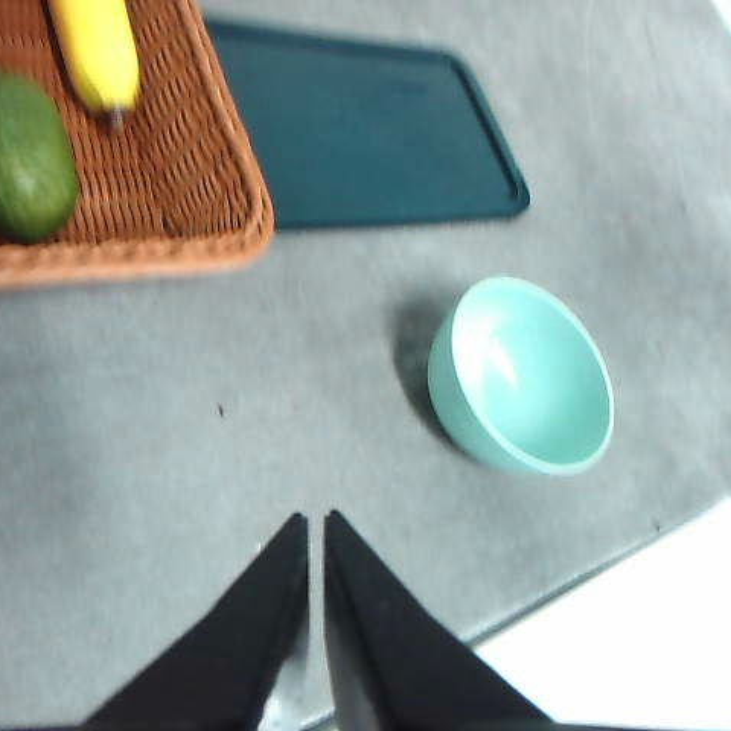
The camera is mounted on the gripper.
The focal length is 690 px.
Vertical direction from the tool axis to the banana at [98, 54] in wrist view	up
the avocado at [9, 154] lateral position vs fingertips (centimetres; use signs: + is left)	+12.9
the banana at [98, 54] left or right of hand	left
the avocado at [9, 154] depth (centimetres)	28.9
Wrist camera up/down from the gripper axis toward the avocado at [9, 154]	up
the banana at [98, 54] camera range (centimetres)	35.1
